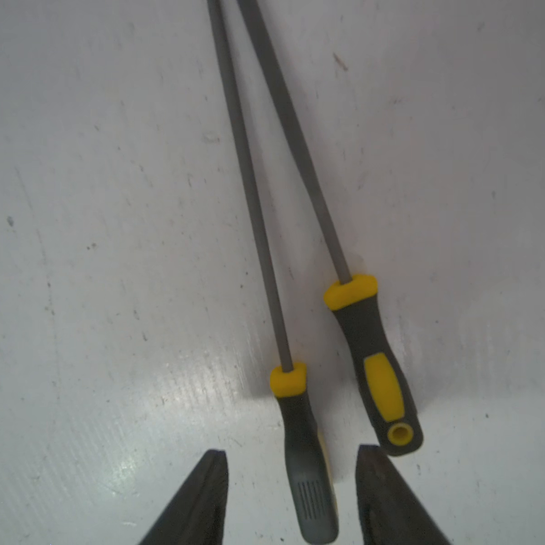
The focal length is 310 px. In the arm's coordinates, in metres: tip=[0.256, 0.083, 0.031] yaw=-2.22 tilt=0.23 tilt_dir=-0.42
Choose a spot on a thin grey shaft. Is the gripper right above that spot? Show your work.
Thin grey shaft: pixel (218, 25)
Where the gripper would land: (264, 413)
Gap right in the picture ~ -0.013 m
Gap up in the picture ~ 0.115 m
Picture right, in the arm's axes = (cos(yaw), sin(yaw)) = (cos(-2.22), sin(-2.22)) = (-0.605, -0.797)
Picture up, in the arm's axes = (-sin(yaw), cos(yaw)) = (0.797, -0.605)
Move = gap right * picture right + gap up * picture up = -0.013 * (-0.605, -0.797) + 0.115 * (0.797, -0.605) = (0.100, -0.059) m
Target = tip + move = (0.256, 0.083) + (0.100, -0.059) = (0.356, 0.024) m
Distance to move = sqrt(0.100**2 + (-0.059)**2) = 0.116 m
Lined up (within 0.02 m)? 0.116 >= 0.02, so no
